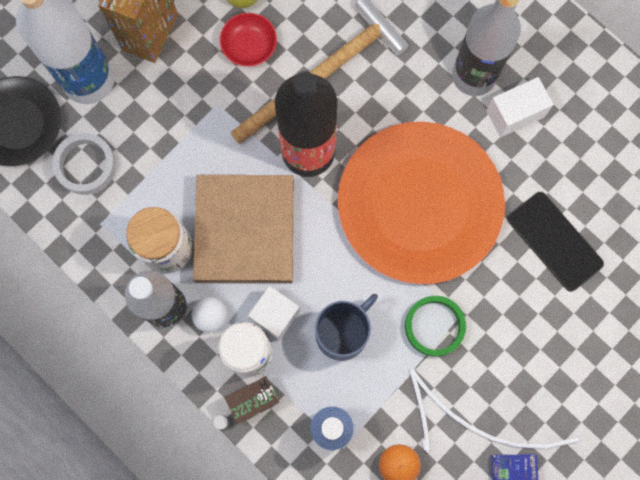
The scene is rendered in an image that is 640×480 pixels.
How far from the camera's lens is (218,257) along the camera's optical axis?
1.424 meters

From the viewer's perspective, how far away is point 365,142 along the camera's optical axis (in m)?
1.475

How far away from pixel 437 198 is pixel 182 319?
1.490ft

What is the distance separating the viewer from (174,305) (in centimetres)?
133.2

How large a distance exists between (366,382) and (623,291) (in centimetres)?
43.6

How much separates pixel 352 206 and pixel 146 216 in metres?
0.332

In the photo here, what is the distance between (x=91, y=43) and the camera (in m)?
1.371

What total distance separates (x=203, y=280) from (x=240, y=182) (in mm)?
167

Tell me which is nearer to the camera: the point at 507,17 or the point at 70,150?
the point at 507,17

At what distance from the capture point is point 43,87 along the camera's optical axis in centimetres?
149.9

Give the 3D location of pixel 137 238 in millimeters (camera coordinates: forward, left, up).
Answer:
(1335, 269, 2)

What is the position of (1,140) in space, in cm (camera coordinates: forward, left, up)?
(149.7, 52.6, 16.4)

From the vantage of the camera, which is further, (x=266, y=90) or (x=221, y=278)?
(x=266, y=90)

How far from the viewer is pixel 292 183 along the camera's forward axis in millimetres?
1447

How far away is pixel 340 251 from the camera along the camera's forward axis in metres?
1.462

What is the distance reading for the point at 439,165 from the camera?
4.875 feet

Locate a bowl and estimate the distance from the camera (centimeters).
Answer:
(248, 39), 153.1 centimeters
